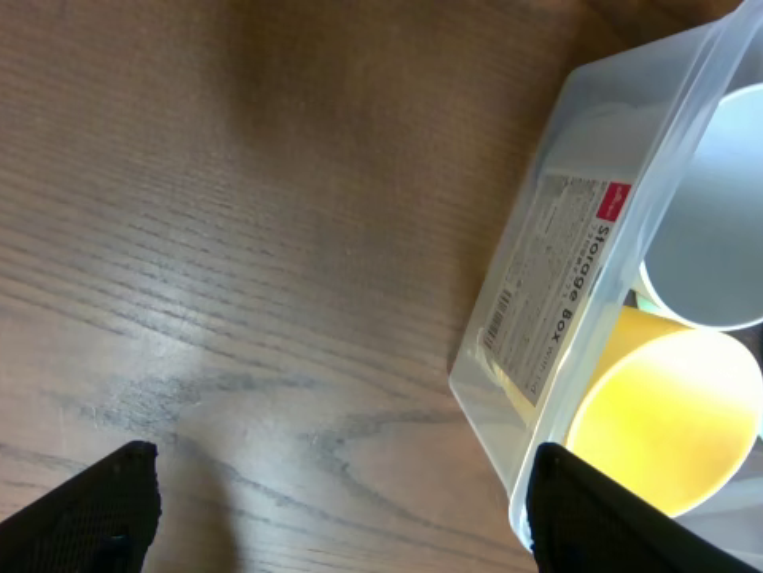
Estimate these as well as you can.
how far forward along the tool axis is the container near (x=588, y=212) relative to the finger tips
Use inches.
3.8 inches from the fingertips.
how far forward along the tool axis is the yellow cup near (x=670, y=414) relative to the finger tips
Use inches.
3.5 inches from the fingertips.
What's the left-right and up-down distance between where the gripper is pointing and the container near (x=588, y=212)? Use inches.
I'd say 3.4 inches to the right and 0.7 inches up.
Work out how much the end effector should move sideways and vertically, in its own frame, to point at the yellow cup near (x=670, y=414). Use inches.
The alignment correction needed for the yellow cup near (x=670, y=414) in the gripper frame is 5.2 inches to the right and 2.4 inches down.
